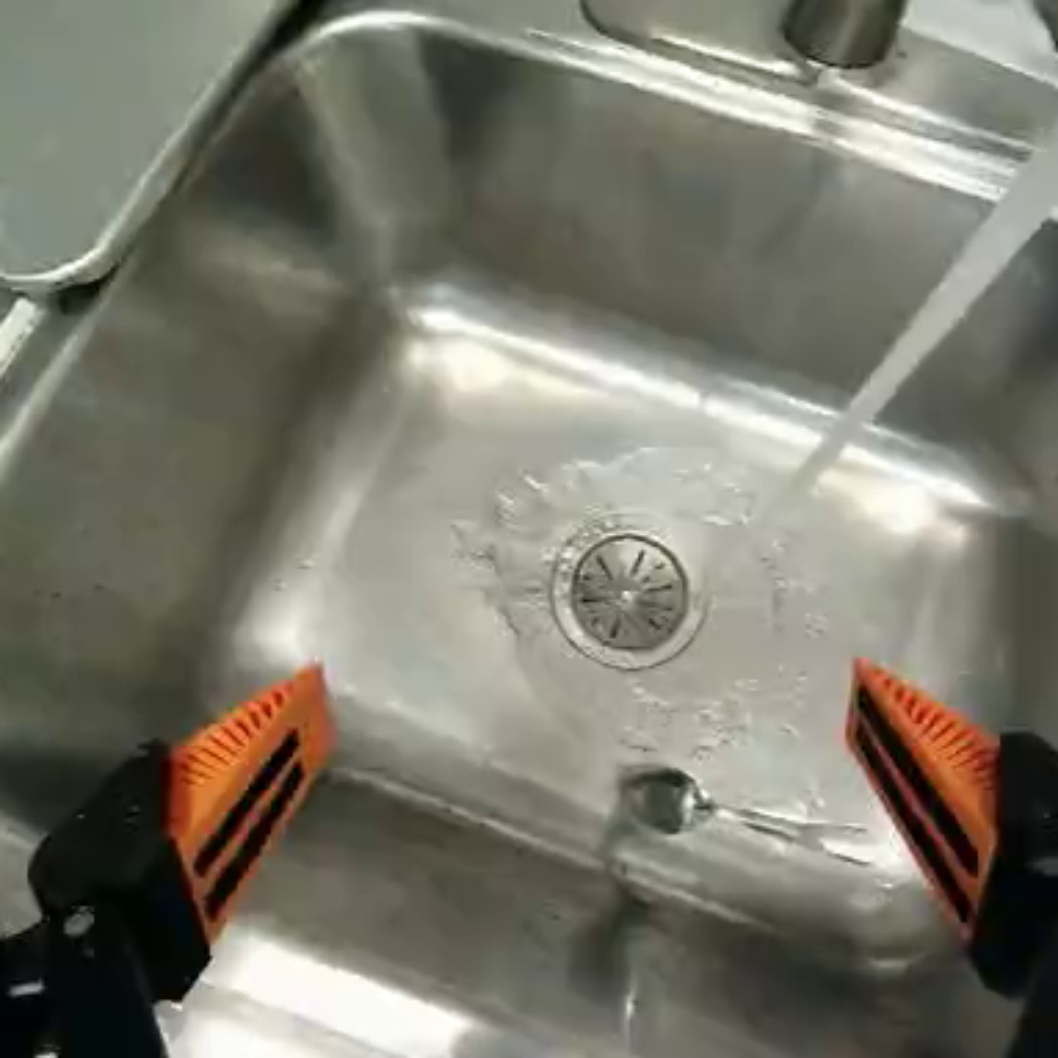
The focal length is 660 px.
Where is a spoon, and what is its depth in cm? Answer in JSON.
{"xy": [664, 799], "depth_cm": 45.2}
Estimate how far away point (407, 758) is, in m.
0.451
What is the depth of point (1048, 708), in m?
0.402
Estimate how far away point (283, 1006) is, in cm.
22.2
